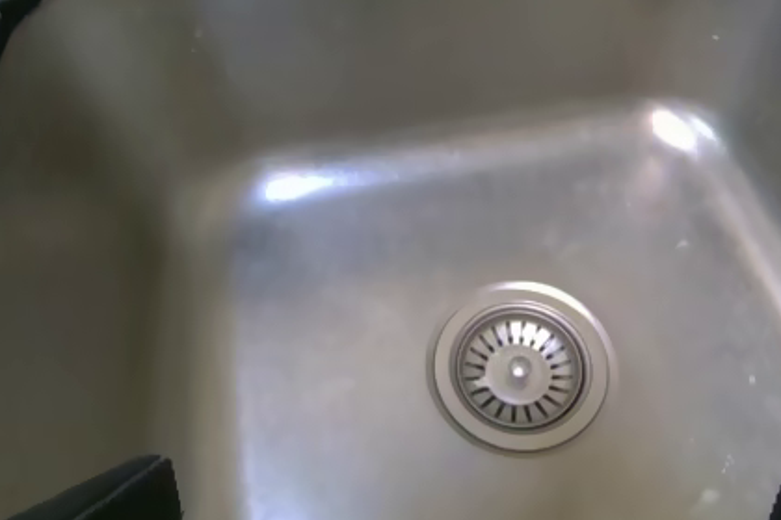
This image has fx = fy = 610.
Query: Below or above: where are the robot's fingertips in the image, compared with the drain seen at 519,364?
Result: Below
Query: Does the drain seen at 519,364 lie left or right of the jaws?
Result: Right
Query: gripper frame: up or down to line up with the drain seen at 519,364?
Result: Down
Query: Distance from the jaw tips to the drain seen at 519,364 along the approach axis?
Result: About 25.9 cm
